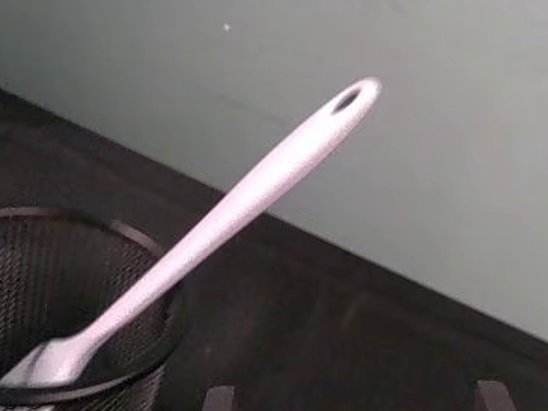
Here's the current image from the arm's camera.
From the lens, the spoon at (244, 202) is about 187 millimetres away.
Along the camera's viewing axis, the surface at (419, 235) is 752 millimetres out.
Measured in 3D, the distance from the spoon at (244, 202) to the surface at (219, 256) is 208 millimetres.
